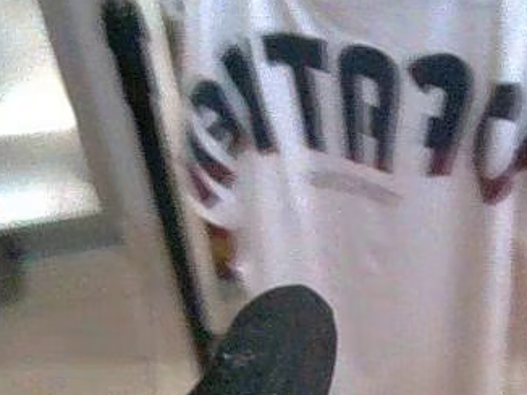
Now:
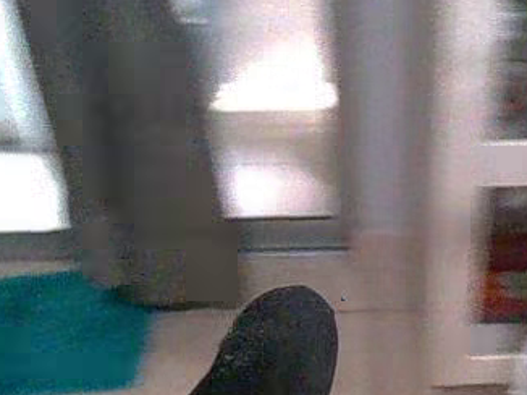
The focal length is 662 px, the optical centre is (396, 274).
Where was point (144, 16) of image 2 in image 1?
out of view
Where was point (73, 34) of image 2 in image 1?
out of view
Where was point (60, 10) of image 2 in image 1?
out of view
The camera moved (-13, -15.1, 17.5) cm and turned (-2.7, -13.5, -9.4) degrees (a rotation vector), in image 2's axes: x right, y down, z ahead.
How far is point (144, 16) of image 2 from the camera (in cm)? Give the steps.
In image 1: out of view, so can't triangulate
Depth by eye ≈ 87.9 cm
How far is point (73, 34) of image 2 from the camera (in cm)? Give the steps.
In image 1: out of view, so can't triangulate
Depth by eye ≈ 88.8 cm
